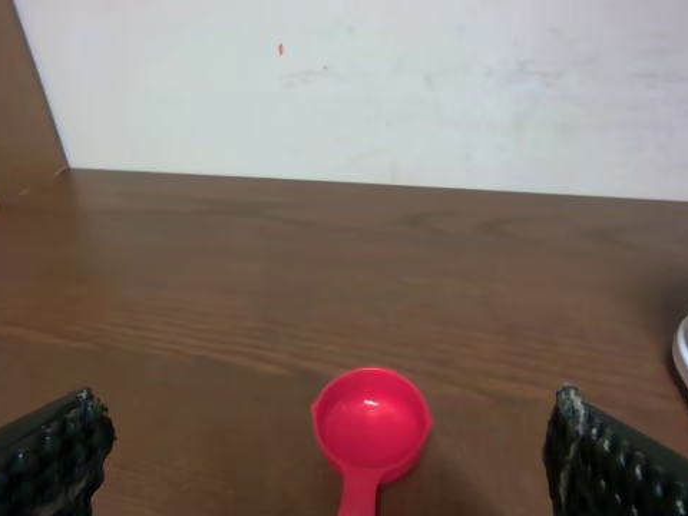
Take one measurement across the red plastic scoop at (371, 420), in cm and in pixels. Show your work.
Actual size: about 6.6 cm
Endpoints: (357, 370), (389, 480)
Apparent size = sqrt((389 - 357)^2 + (480 - 370)^2) = 115 px
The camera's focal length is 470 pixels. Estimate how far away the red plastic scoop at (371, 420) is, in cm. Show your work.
Distance = focal length * actual size / apparent size = 470 * 6.6 / 115 = 27.0 cm
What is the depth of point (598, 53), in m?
0.49
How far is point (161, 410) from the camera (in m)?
0.30
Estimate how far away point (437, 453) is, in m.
0.27
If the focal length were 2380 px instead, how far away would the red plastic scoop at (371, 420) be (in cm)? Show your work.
Distance = focal length * actual size / apparent size = 2380 * 6.6 / 115 = 136.6 cm
